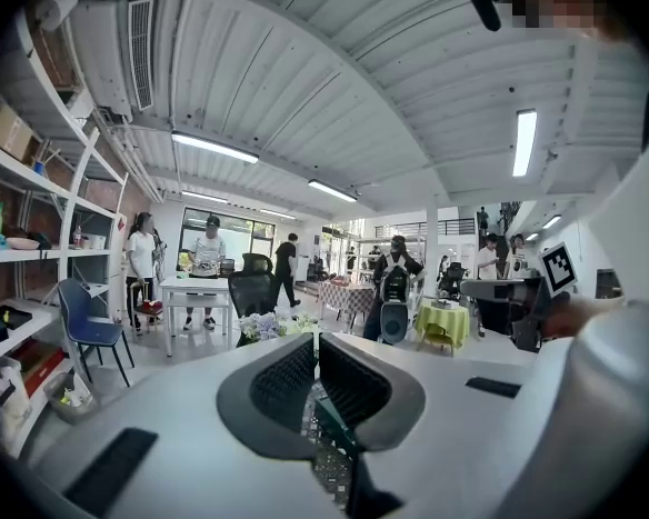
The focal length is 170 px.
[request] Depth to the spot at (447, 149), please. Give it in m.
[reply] approx. 1.83 m
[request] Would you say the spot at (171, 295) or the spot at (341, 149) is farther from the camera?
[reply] the spot at (341, 149)
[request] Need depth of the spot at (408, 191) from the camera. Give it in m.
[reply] approx. 3.38 m
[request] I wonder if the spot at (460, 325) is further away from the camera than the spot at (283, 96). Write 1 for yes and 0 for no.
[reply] 1
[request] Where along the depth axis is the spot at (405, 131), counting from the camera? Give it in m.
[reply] approx. 1.49 m
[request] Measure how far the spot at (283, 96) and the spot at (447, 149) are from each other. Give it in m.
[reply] approx. 2.29 m
